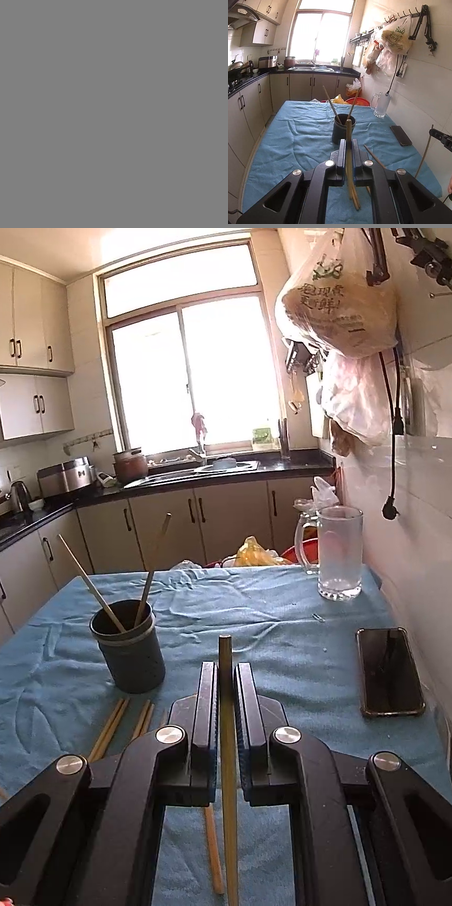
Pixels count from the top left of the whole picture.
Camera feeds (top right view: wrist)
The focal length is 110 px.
Prompt: camera to pixel [378, 72] distance pls
[A] 471 millimeters
[B] 1029 millimeters
Response: B

Prompt: Which is closer to the camera if you compare pixel [289, 69] and pixel [319, 43]?
[A] pixel [319, 43]
[B] pixel [289, 69]
Response: B

Prompt: Tell me the distance from the viewpoint to pixel [303, 93].
[A] 801 millimeters
[B] 1582 millimeters
Response: B

Prompt: Please give distance of pixel [319, 43] from pixel [321, 169].
[A] 661 millimeters
[B] 360 millimeters
[C] 2228 millimeters
[D] 1213 millimeters
Response: C

Prompt: For this image, determine the depth of pixel [349, 105].
[A] 319 millimeters
[B] 210 millimeters
[C] 484 millimeters
[D] 735 millimeters
Response: D

